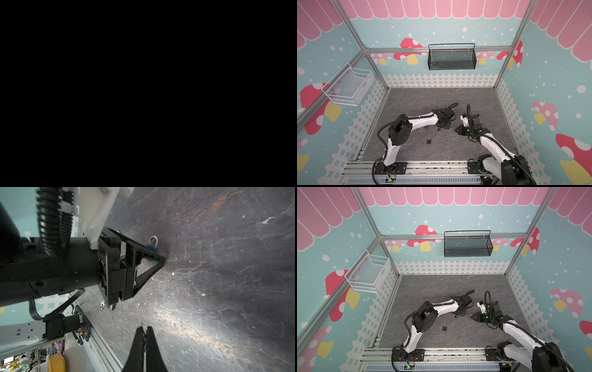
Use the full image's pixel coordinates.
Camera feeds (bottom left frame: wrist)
Of the point at column 147, row 286 and the point at column 108, row 362, the lower depth value goes to the point at column 147, row 286.
The key at column 138, row 312 is more remote from the camera than the point at column 213, row 281 by 3.6 inches.
In this image, the depth of the blue padlock at column 151, row 246 is roughly 7.8 inches.
The actual distance between the point at column 108, row 362 and the blue padlock at column 151, row 246 is close to 13.2 inches.
The camera is separated from the point at column 155, row 349 by 2.6 inches.
Between the point at column 96, row 254 and the point at column 31, row 345, the one lying at greater depth is the point at column 31, row 345.
Relative to the camera, the point at column 75, row 281 sits at a depth of 4.2 inches.
